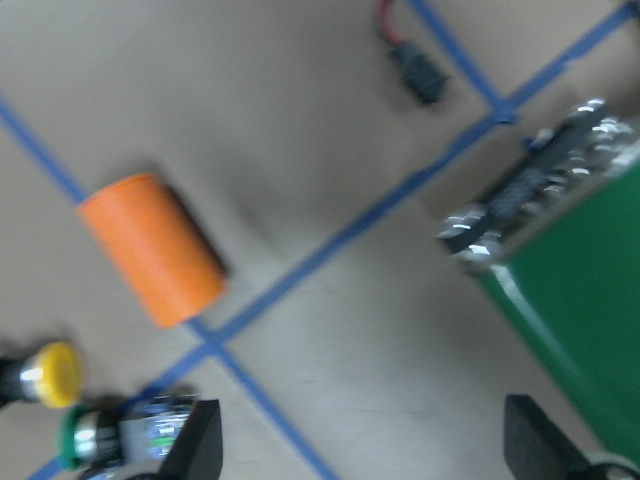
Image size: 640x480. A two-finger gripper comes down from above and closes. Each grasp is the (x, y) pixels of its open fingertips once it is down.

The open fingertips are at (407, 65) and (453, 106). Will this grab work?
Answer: No

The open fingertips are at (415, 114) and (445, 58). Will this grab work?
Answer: Yes

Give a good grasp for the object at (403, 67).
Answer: [[392, 101], [438, 47]]

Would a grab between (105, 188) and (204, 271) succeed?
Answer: No

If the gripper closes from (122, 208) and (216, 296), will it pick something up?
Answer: No

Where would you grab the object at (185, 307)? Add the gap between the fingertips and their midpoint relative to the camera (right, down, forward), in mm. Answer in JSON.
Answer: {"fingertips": [[130, 303], [197, 182]], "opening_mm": 86, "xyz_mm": [-97, 1, 282]}

